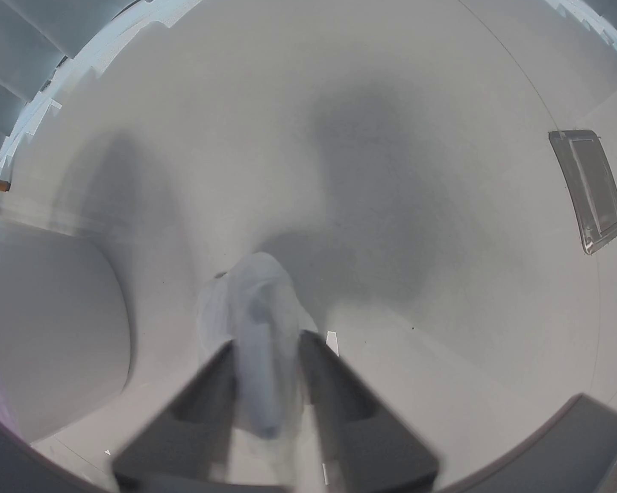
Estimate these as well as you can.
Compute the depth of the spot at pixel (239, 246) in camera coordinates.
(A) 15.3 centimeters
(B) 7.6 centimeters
A
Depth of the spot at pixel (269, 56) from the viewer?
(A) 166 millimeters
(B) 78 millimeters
A
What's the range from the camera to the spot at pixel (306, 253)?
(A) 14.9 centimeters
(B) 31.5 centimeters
A
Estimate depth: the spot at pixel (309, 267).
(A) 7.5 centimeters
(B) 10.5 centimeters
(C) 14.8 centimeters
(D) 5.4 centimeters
C
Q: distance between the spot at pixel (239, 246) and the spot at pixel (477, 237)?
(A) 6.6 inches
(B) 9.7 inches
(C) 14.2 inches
A
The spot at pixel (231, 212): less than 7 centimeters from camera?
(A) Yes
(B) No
B
